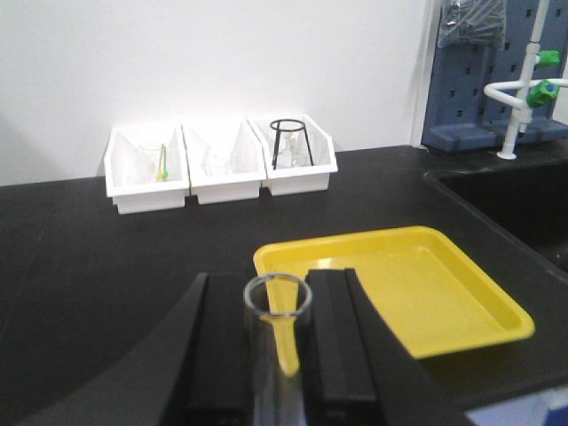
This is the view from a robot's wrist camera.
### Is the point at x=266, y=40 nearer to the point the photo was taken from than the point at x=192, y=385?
no

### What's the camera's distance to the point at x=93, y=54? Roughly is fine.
0.94 meters

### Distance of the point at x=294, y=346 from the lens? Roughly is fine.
0.10 meters

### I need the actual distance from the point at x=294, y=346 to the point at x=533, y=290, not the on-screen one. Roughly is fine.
0.70 meters

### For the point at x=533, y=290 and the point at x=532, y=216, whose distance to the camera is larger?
the point at x=532, y=216

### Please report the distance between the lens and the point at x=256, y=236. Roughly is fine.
0.81 meters

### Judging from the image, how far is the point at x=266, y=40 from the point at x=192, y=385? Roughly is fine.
1.01 meters

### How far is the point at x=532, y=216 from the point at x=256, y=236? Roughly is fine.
0.80 meters

